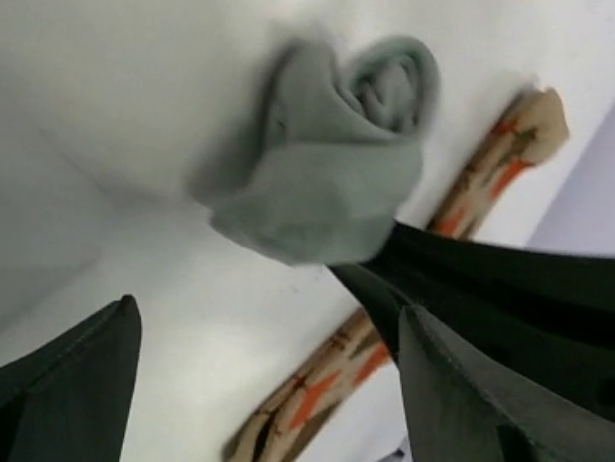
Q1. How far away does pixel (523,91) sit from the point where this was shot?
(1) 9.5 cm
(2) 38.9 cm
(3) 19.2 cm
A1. (2)

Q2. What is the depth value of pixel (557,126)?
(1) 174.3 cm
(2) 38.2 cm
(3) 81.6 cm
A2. (2)

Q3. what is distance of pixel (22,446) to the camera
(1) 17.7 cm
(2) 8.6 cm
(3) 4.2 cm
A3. (2)

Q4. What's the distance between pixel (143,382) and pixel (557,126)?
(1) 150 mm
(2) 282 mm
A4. (2)

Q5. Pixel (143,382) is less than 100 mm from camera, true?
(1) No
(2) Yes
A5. (1)

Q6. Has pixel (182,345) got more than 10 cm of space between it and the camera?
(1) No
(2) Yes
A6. (2)

